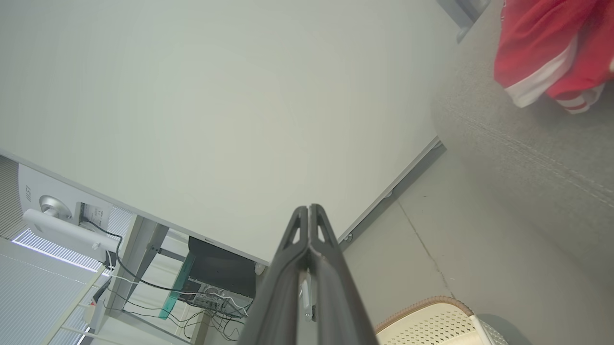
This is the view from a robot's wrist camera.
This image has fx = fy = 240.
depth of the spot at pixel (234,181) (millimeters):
754
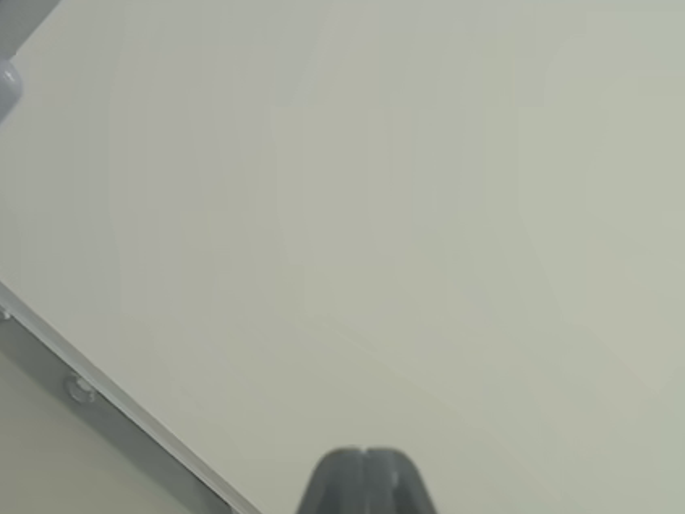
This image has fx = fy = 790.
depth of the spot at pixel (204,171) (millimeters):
691
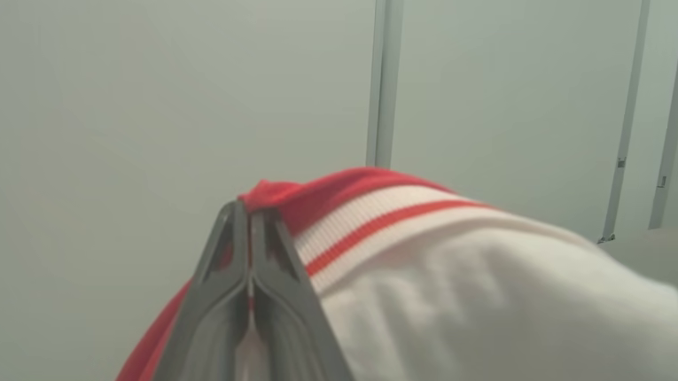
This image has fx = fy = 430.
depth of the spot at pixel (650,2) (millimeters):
1322
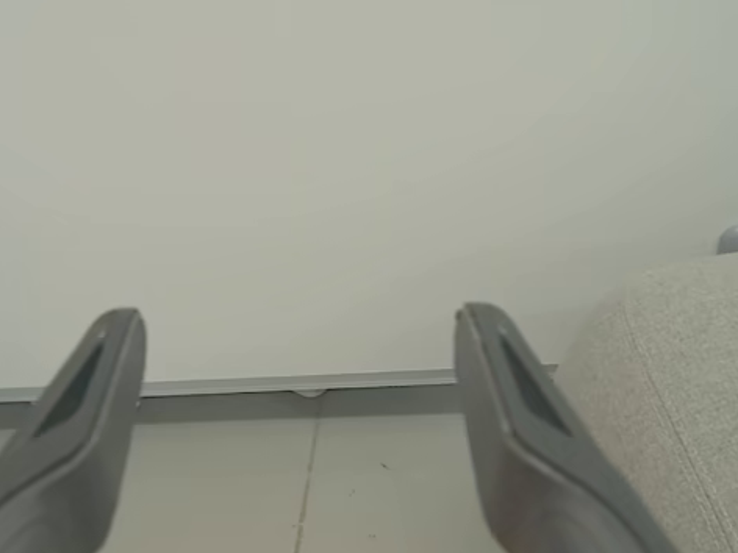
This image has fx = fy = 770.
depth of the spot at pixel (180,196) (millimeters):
781
